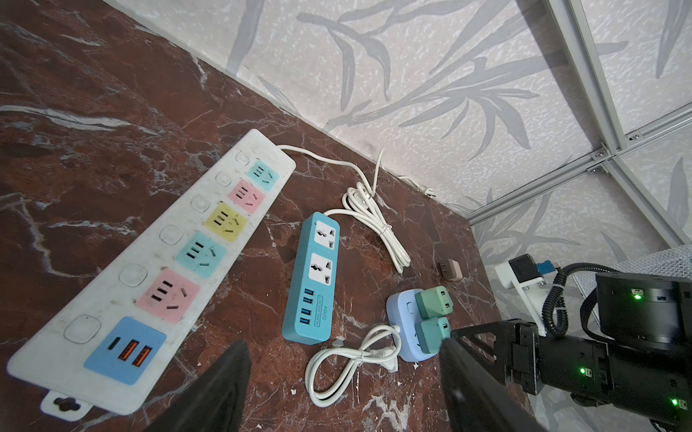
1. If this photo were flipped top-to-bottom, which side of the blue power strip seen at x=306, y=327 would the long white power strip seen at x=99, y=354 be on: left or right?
left
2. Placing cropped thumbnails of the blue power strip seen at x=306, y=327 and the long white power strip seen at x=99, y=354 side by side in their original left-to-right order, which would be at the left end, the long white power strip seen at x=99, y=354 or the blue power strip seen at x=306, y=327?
the long white power strip
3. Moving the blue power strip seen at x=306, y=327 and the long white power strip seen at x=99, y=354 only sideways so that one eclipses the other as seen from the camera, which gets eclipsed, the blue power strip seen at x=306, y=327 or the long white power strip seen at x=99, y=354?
the blue power strip
